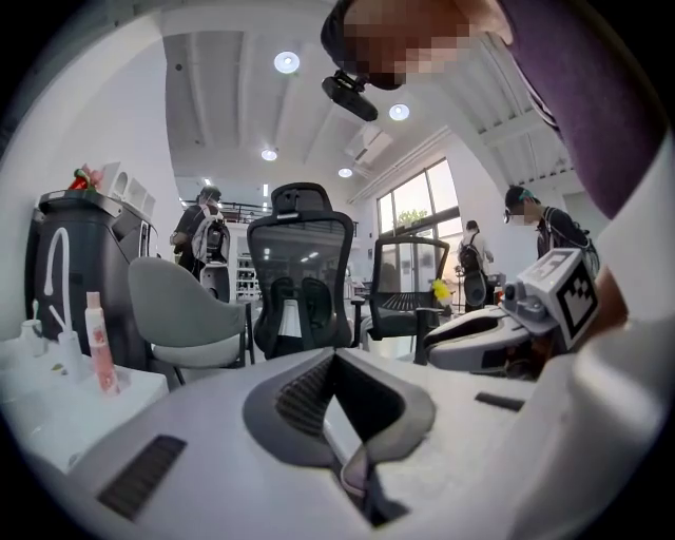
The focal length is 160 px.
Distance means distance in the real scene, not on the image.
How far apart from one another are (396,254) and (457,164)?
14.301 feet

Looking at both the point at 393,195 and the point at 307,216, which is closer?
the point at 307,216

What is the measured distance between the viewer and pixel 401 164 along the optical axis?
4.226 meters

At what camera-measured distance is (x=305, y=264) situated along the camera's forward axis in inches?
26.64

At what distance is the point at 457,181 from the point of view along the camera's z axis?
10.192ft

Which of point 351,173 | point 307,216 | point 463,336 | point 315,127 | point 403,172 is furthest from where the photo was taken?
point 351,173

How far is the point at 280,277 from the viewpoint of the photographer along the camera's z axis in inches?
27.57

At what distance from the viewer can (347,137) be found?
4319 millimetres

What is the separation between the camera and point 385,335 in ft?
2.849

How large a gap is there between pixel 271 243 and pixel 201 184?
20.194ft

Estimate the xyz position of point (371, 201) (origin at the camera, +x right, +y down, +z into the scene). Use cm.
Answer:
(145.4, -282.7, 611.0)

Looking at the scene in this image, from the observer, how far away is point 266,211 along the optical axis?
5275mm

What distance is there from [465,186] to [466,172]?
1.173 ft

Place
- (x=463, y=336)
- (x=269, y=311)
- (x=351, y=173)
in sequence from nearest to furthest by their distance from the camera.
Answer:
(x=463, y=336), (x=269, y=311), (x=351, y=173)

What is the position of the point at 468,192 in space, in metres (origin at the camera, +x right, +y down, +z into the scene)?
(3.123, -1.856, 2.880)

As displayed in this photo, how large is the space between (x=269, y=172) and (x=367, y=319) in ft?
19.757

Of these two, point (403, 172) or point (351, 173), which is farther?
point (351, 173)

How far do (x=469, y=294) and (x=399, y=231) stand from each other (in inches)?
159.06

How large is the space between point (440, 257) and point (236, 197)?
618.6 centimetres

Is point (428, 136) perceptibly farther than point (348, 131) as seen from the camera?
No

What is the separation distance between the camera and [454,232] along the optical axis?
11.880ft

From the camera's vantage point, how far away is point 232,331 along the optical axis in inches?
19.38

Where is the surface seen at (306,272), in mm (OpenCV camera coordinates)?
(-130, 7, 686)
